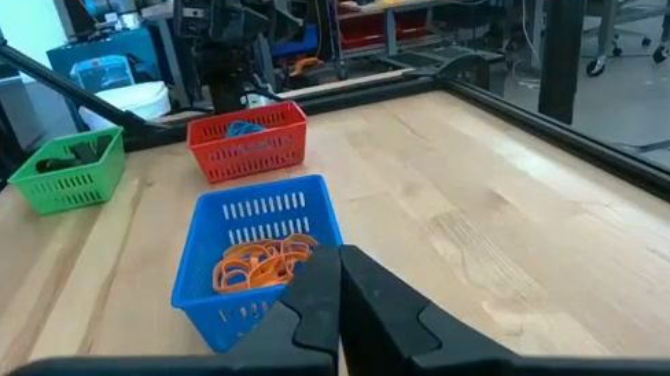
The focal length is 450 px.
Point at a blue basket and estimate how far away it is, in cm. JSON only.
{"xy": [269, 210], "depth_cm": 40.9}
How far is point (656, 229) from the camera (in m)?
0.35
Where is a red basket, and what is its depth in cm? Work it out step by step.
Location: (245, 155)
Edges: (193, 154), (304, 129)
Span in the image = sqrt((304 - 193)**2 + (154 - 129)**2) = 114 px
Real span ~ 13.8 cm
Distance from the camera = focal length * real span / span in the image = 450 * 13.8 / 114 = 54.5 cm
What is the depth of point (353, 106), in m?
0.76
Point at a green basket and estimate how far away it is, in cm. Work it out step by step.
Location: (73, 188)
Edges: (14, 183), (123, 161)
Span in the image = sqrt((123 - 14)**2 + (183 - 161)**2) = 111 px
Real span ~ 13.9 cm
Distance from the camera = focal length * real span / span in the image = 450 * 13.9 / 111 = 56.4 cm
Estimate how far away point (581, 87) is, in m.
3.09
